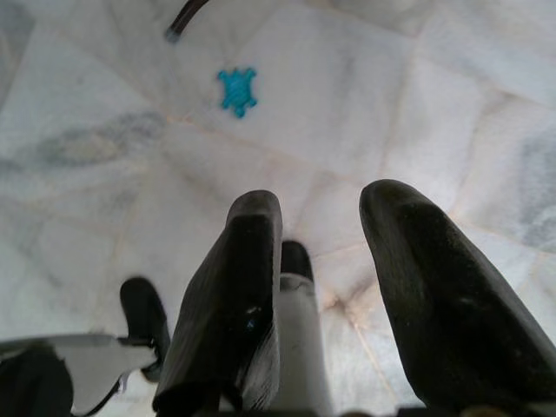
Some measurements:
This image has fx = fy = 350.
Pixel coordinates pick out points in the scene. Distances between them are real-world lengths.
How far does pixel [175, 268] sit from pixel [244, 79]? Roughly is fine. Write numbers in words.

Thirty-six centimetres.

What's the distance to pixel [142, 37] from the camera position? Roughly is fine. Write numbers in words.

Sixty-five centimetres.

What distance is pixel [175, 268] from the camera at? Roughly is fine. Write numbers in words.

Sixty-three centimetres.

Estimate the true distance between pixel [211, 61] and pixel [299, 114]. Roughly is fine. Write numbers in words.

Nineteen centimetres.

